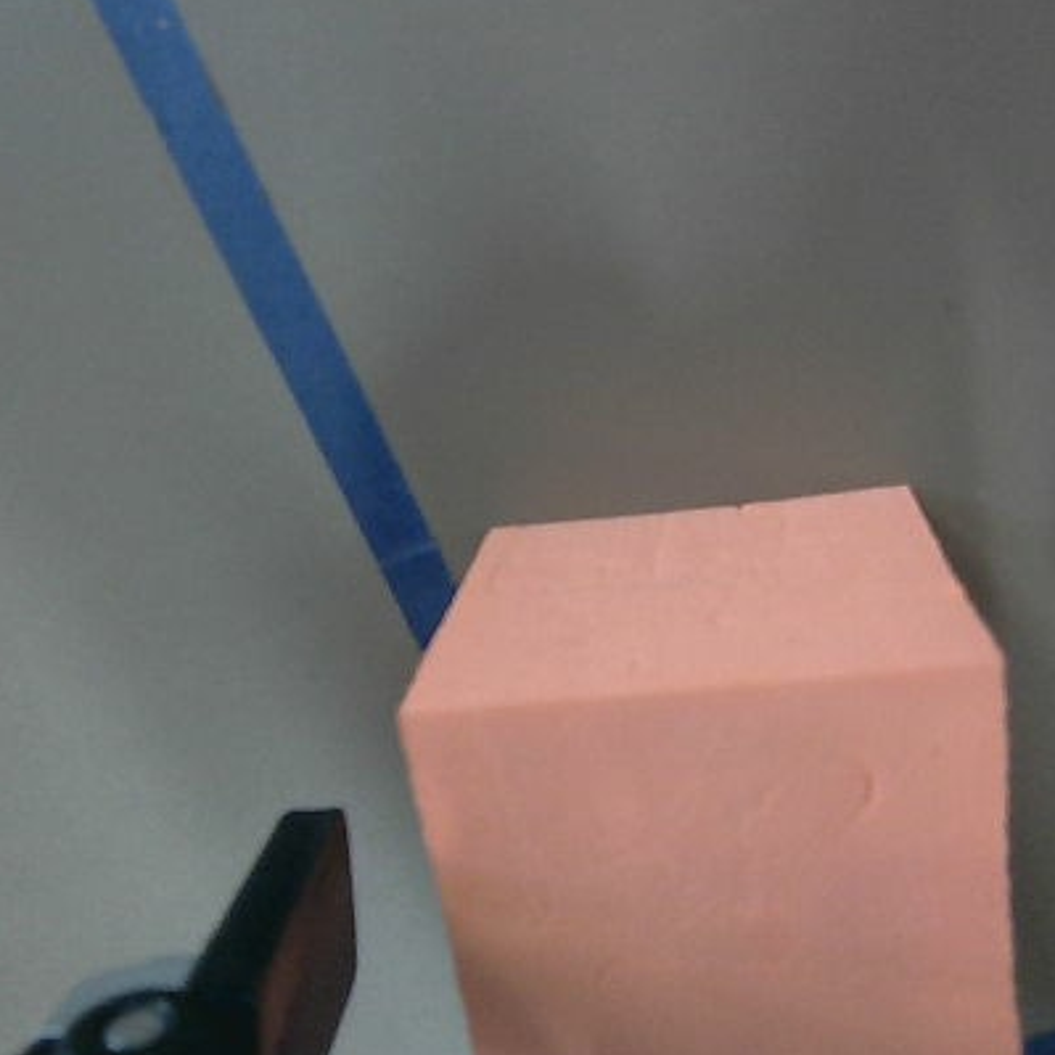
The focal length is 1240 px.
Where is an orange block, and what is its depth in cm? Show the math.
Position in the image: (702, 736)
Edges: (430, 846), (1005, 804)
Apparent size = √((1005 - 430)² + (846 - 804)²) = 577 px
Physical size ≈ 6.0 cm
Depth = focal length × physical size / apparent size = 1240 × 6.0 / 577 = 12.9 cm
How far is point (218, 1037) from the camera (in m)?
0.100
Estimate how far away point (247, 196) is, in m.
0.168
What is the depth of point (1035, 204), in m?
0.164
